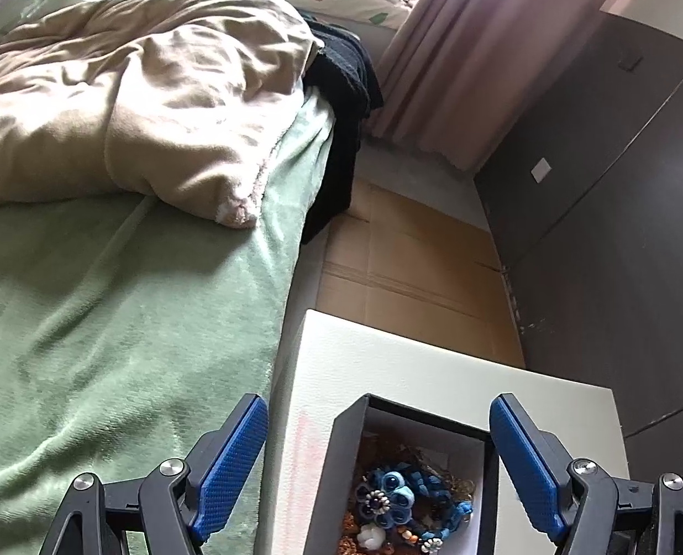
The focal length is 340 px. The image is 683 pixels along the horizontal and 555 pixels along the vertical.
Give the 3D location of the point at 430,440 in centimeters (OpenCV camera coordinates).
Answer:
(6.1, 11.4, 21.3)

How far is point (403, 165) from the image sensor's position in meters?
1.449

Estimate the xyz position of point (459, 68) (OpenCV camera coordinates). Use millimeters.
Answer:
(462, -890, 1169)

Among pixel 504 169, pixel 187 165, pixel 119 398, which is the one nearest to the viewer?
pixel 119 398

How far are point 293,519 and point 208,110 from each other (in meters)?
0.386

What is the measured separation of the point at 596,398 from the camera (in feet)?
1.094

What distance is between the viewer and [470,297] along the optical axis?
1051mm

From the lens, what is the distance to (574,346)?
776 millimetres

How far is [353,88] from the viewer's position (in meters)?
0.598

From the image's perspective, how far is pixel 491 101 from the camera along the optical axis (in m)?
1.234

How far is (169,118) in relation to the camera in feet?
0.867

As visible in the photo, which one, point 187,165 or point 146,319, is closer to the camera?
point 146,319

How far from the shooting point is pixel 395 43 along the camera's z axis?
1.100m

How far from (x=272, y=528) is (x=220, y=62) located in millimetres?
491

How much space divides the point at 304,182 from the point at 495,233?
1.150 metres

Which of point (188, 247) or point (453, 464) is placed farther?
point (188, 247)

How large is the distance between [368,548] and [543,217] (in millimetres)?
1214
